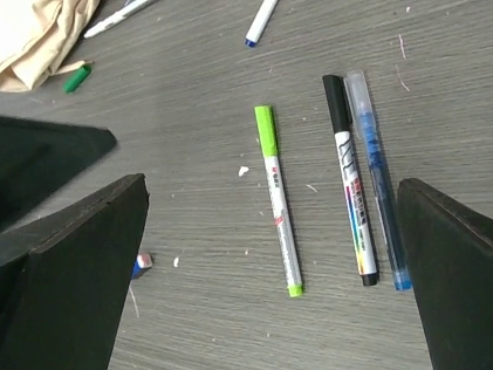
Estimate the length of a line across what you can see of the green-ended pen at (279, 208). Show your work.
Actual size ≈ 13.7 cm
Edge pixels: (262, 107), (295, 296)
Apparent size = √((295 − 262)² + (296 − 107)²) = 192 px
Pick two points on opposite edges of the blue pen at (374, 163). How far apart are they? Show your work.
Actual size ≈ 14.2 cm
Edge pixels: (352, 71), (404, 289)
Apparent size = √((404 − 352)² + (289 − 71)²) = 224 px
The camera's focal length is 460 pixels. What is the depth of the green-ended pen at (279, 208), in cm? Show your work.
Distance from the camera = focal length × actual size / apparent size = 460 × 13.7 / 192 = 32.8 cm
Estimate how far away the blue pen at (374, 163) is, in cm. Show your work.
Distance from the camera = focal length × actual size / apparent size = 460 × 14.2 / 224 = 29.2 cm
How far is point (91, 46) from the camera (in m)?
0.511
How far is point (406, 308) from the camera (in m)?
0.279
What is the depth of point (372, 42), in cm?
31.2
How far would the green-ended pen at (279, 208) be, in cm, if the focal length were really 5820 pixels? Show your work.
Distance from the camera = focal length × actual size / apparent size = 5820 × 13.7 / 192 = 415.3 cm
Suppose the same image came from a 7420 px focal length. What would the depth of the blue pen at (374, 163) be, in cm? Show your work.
Distance from the camera = focal length × actual size / apparent size = 7420 × 14.2 / 224 = 470.4 cm
